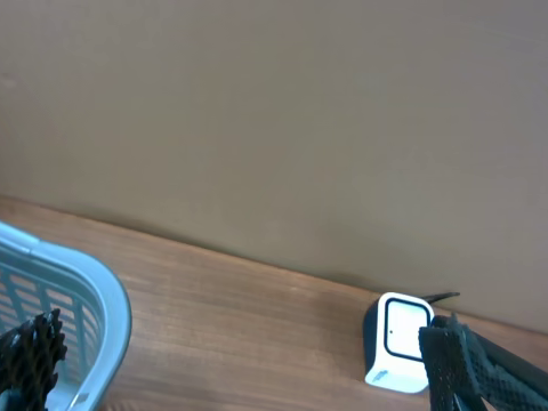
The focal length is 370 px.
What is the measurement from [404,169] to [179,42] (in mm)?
318

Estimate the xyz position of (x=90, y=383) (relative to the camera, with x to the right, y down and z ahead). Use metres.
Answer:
(-0.116, 0.113, 0.224)

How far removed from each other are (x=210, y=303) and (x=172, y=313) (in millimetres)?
62

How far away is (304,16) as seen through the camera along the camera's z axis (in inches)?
14.72

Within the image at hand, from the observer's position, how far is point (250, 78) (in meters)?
0.426

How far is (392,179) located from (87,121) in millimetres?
424

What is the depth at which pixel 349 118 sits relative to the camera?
45.0cm

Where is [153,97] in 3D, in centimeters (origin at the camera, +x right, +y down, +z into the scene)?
(-15.2, -13.6, 45.5)

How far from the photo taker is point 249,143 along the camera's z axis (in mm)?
492

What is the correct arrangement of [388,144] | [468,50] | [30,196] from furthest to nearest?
[30,196] > [388,144] > [468,50]

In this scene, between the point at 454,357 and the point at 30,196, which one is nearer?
the point at 454,357

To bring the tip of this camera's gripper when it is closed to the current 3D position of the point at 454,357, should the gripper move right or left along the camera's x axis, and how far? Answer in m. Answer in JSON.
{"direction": "right", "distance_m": 0.049}

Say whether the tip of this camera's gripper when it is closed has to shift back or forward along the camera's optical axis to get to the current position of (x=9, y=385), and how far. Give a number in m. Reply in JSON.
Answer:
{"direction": "back", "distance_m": 0.022}

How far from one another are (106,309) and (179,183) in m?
0.318

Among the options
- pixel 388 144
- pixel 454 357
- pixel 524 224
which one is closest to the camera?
pixel 454 357

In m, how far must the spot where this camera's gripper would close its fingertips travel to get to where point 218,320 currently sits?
0.507

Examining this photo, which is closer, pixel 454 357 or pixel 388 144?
pixel 454 357

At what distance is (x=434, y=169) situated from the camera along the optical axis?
492 millimetres

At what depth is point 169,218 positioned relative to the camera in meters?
0.618

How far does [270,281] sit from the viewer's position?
2.120ft

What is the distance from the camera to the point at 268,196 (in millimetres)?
557

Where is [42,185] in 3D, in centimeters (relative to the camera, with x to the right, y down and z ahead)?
(-39.0, -3.4, 58.9)

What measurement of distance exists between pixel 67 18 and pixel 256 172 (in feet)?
0.963

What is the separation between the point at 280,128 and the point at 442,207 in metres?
0.256

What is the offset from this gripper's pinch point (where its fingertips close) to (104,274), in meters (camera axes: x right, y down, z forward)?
(-0.123, 0.020, 0.182)

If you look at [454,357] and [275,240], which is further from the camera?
[275,240]

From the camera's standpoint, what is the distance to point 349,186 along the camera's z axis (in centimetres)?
52.6
